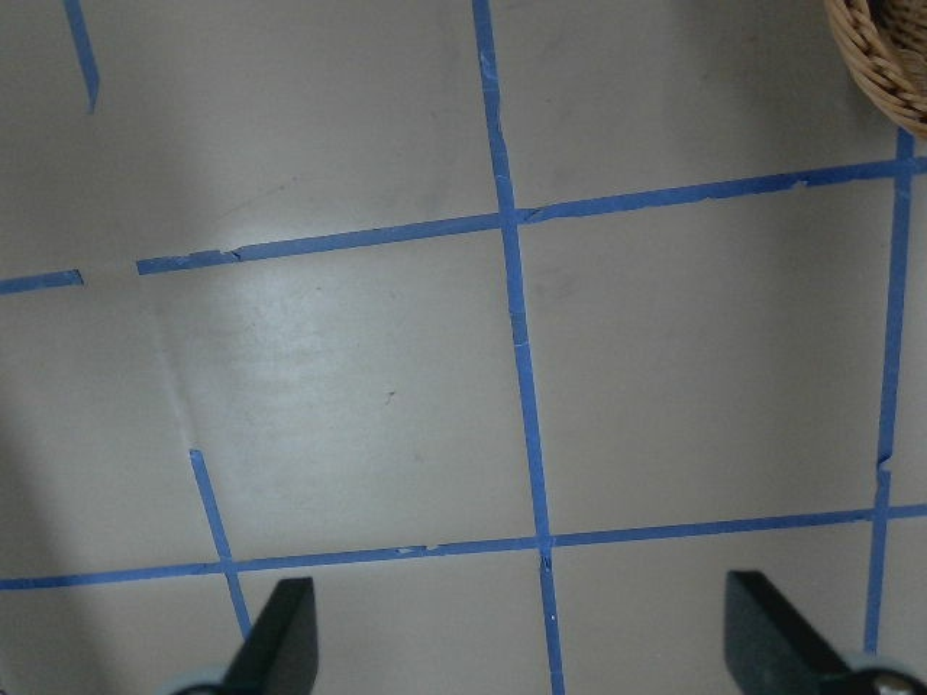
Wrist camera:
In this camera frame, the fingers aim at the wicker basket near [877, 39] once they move up.
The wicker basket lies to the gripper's right.
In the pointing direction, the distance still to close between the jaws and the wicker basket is 17.9 centimetres.
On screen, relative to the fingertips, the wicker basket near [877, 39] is higher.
